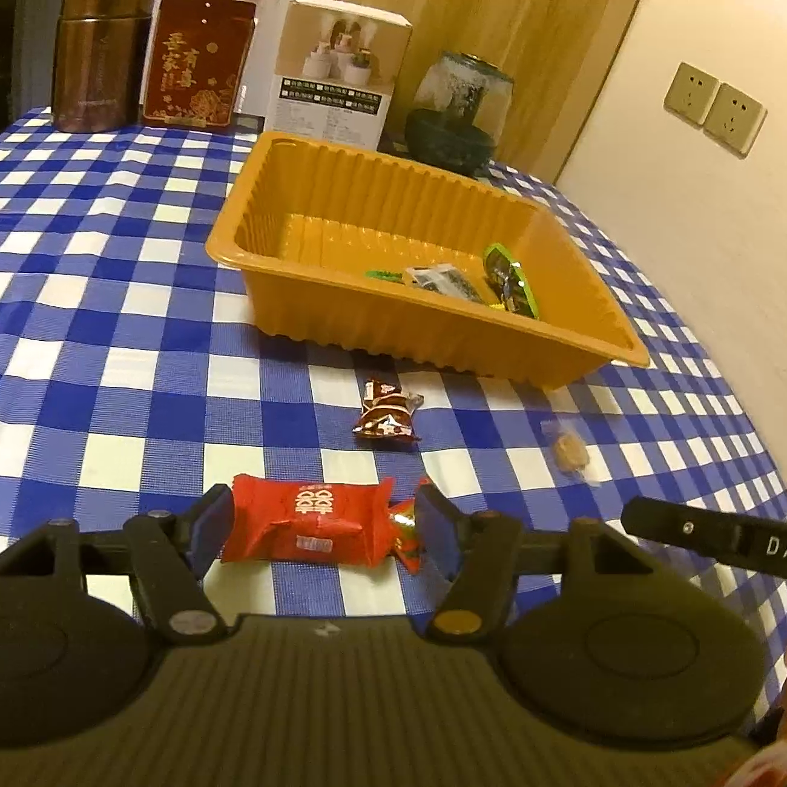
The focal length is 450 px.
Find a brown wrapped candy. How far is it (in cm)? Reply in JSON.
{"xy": [387, 415], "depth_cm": 22.6}
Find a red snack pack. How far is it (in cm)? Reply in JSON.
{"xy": [311, 527], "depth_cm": 15.9}
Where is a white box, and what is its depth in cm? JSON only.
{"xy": [338, 73], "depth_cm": 39.9}
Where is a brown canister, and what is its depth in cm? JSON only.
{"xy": [96, 67], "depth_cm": 35.1}
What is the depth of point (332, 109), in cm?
43.3
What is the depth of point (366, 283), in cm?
20.7
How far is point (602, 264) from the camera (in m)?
0.499
